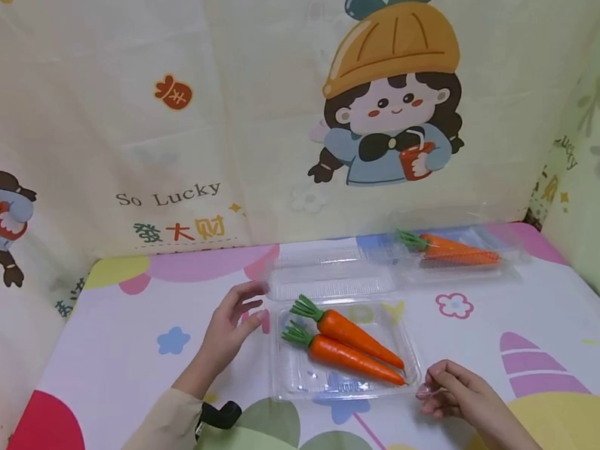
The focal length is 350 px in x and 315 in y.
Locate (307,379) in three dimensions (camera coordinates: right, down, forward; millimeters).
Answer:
(11, 276, 572)

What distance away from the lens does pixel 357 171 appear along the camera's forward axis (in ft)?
2.266

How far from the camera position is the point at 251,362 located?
58.5 cm

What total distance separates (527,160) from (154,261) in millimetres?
804

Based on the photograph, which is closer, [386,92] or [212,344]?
[212,344]

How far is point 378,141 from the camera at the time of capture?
2.122ft

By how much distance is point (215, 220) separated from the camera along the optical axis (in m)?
0.734

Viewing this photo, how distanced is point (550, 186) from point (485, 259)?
0.246m

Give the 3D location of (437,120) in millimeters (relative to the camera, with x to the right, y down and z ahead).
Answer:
(241, -206, 637)

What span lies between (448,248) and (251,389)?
0.452 metres

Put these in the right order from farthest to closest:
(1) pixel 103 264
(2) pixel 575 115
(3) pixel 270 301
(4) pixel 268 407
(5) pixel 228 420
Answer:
(1) pixel 103 264, (2) pixel 575 115, (3) pixel 270 301, (4) pixel 268 407, (5) pixel 228 420

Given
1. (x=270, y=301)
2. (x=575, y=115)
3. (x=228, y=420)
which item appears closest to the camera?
(x=228, y=420)

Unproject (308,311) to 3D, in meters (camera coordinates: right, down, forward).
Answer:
(0.012, 0.158, 0.585)

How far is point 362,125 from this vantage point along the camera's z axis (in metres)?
0.618

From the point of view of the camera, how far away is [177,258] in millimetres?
785

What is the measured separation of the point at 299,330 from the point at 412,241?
287 millimetres

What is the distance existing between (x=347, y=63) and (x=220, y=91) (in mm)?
206

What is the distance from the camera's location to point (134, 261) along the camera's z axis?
78.4 cm

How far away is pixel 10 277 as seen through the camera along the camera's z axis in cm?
52.6

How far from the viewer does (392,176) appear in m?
0.702

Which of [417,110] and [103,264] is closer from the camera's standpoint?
[417,110]

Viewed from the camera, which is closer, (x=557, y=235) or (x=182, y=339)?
(x=182, y=339)

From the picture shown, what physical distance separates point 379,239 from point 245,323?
0.397 m
